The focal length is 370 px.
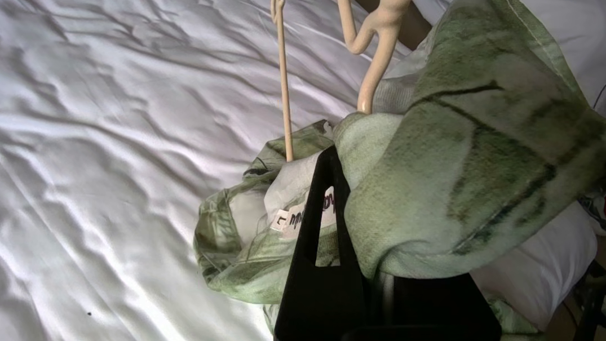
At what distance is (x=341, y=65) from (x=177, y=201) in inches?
12.42

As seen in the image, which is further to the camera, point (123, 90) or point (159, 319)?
point (123, 90)

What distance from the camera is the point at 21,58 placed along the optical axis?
44.1cm

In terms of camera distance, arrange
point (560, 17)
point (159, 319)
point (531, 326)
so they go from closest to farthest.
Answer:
1. point (159, 319)
2. point (531, 326)
3. point (560, 17)

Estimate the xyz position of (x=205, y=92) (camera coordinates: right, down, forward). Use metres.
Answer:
(-0.124, -0.099, 0.474)

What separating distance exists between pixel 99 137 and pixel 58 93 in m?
0.075

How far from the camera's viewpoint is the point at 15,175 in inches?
14.92

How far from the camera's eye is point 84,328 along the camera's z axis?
1.080 ft

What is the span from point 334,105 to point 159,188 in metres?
0.248

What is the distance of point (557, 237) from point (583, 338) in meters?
0.128

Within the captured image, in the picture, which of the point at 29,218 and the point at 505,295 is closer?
the point at 29,218

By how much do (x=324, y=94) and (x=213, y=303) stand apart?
0.305m

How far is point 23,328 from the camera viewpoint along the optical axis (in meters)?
0.322

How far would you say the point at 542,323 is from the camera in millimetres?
435

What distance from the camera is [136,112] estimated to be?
44.3 centimetres

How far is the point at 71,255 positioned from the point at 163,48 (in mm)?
282

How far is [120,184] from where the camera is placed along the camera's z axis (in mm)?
399

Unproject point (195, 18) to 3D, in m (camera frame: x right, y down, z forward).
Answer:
(-0.156, -0.221, 0.540)

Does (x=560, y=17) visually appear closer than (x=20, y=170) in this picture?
No

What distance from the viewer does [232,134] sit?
457 millimetres

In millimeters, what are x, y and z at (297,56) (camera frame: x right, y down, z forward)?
(-7, -171, 549)

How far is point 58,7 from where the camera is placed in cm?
49.2

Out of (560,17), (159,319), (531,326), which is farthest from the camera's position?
(560,17)
